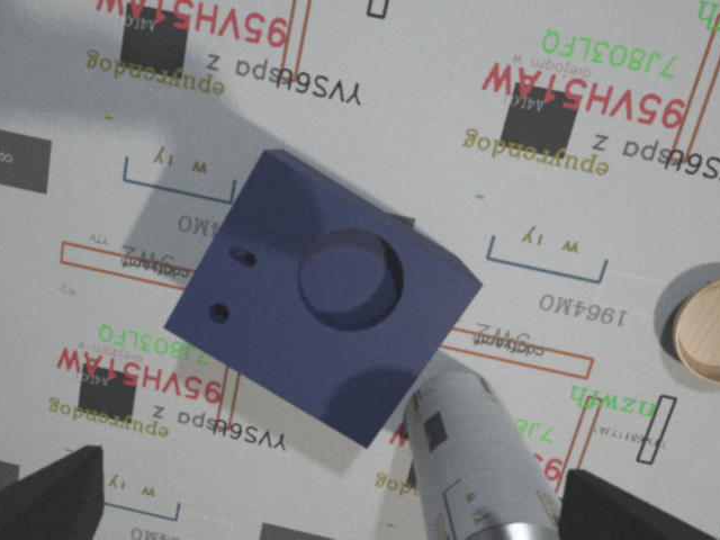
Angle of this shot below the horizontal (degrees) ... 78°
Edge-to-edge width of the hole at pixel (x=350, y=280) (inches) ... 2 in
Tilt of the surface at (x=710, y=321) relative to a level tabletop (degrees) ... 0°
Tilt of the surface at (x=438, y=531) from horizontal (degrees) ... 90°
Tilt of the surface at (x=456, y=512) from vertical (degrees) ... 0°
